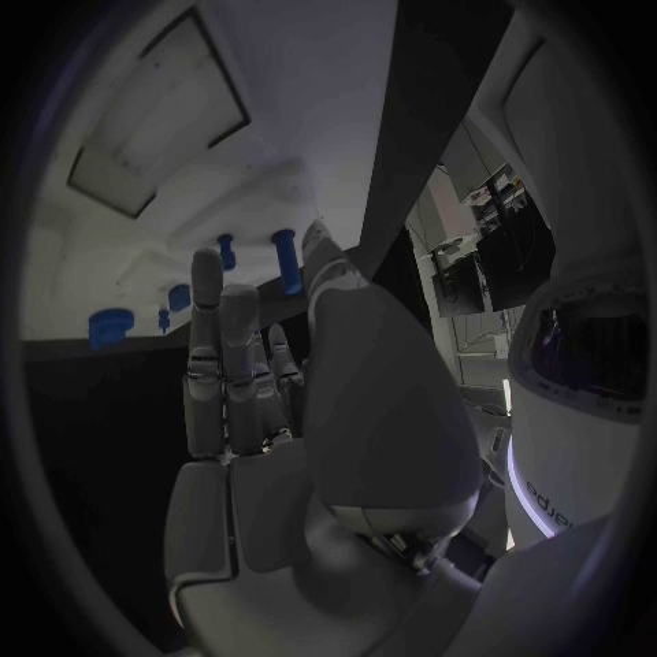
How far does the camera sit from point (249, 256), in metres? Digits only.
0.163

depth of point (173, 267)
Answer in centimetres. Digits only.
12.0

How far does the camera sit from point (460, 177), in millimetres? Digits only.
655

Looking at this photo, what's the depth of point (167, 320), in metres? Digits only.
0.165

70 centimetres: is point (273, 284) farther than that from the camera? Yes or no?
no

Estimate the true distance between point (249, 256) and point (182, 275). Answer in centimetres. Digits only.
6.7

